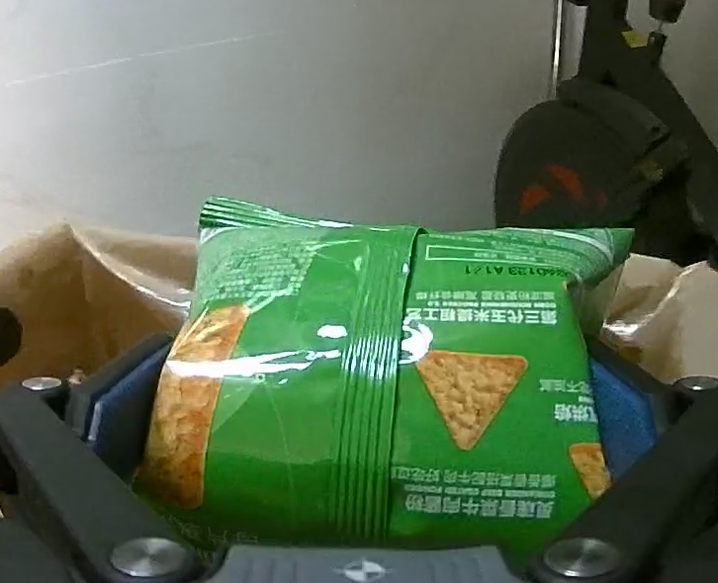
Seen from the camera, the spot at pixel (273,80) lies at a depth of 124.9cm.
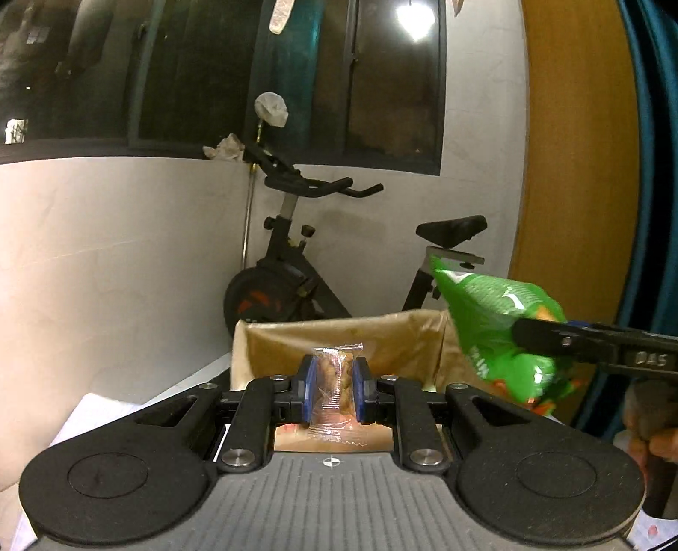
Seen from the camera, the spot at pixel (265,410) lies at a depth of 7.9cm.
